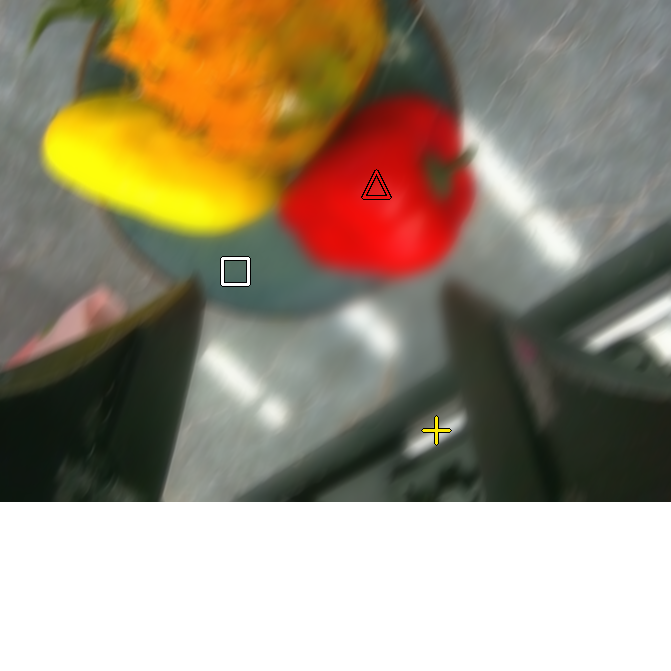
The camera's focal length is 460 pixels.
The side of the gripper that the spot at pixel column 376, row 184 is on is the right.
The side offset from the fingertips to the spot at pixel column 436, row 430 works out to 3.2 inches to the right.
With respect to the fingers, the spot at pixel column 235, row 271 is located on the left.
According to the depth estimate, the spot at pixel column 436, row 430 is 12.8 inches from the camera.
